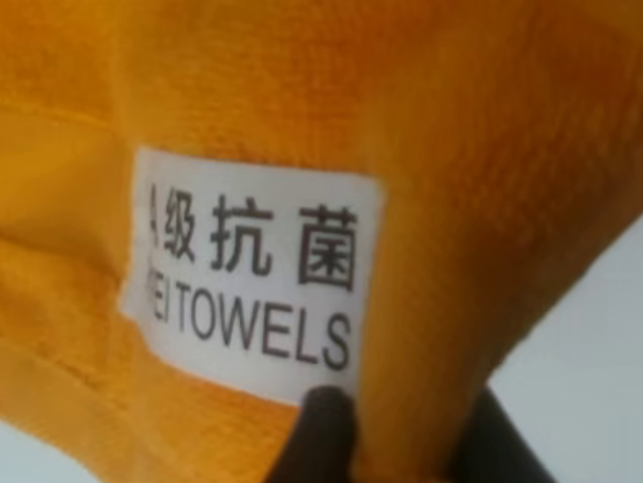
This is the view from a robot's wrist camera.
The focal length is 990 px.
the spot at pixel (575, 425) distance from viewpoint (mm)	230
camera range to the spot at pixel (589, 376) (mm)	227
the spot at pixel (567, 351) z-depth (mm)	225
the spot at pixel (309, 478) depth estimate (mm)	98
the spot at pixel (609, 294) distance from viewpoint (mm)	222
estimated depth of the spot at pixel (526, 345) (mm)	226
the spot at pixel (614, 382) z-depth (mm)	227
